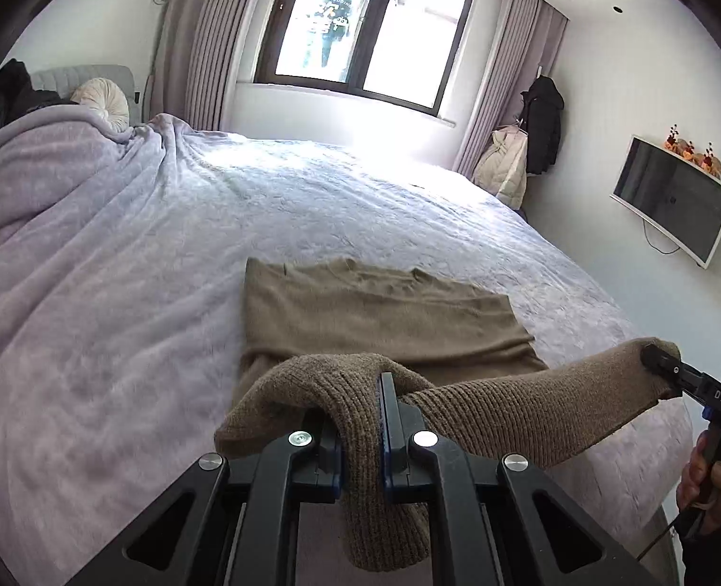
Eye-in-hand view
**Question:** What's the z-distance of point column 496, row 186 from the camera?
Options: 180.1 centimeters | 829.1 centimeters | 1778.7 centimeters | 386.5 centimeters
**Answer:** 180.1 centimeters

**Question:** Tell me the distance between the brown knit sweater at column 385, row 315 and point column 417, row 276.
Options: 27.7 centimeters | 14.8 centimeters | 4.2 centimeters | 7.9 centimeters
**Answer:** 14.8 centimeters

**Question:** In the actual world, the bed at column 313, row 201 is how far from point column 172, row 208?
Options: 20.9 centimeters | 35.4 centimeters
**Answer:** 35.4 centimeters

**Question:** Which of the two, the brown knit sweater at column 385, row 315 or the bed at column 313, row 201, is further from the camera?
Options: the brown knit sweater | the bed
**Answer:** the bed

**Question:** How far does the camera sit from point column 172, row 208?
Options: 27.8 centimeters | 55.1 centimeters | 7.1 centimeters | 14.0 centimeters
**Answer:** 55.1 centimeters

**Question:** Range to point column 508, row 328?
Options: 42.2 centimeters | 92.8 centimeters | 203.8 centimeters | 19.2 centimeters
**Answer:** 42.2 centimeters

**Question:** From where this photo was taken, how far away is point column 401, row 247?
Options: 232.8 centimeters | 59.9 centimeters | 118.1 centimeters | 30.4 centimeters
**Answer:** 59.9 centimeters

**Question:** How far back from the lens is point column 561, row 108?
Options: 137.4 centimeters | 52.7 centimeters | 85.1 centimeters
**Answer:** 137.4 centimeters

